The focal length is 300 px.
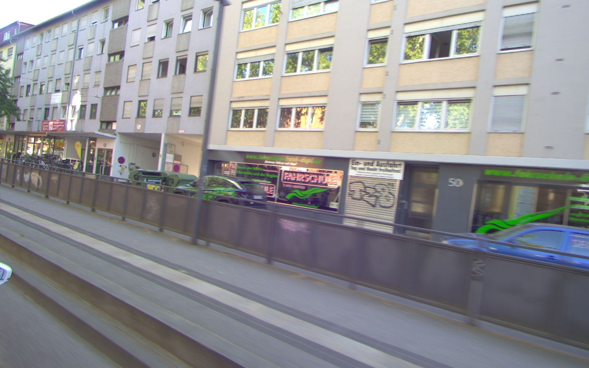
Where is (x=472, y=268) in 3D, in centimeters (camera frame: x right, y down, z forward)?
(201, 83, 344)

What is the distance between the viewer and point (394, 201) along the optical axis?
12799mm

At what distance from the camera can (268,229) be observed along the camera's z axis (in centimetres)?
494

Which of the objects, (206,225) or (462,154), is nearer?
(206,225)

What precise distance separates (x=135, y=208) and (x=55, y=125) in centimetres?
2781

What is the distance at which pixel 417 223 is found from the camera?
523 inches

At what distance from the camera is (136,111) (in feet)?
75.7

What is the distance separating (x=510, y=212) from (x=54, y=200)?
49.9ft

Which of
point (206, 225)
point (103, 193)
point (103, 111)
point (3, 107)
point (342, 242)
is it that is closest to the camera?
point (342, 242)

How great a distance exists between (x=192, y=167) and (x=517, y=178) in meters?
20.3

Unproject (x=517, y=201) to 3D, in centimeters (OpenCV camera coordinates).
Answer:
(795, 32, 1088)

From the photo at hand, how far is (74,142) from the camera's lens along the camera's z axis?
1156 inches

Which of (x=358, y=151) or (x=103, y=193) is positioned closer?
(x=103, y=193)

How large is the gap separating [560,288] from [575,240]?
14.5 feet

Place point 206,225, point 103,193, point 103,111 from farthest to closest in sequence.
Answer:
point 103,111 > point 103,193 > point 206,225

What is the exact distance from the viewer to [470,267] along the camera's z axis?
344cm

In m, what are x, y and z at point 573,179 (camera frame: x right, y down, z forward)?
(9.06, -0.40, 9.87)

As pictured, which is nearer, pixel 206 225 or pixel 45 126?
pixel 206 225

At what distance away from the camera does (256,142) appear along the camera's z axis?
1667 cm

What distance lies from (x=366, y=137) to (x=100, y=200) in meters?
10.3

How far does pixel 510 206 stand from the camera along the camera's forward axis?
1070 centimetres

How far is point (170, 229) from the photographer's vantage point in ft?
20.3

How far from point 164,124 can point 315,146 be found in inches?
480
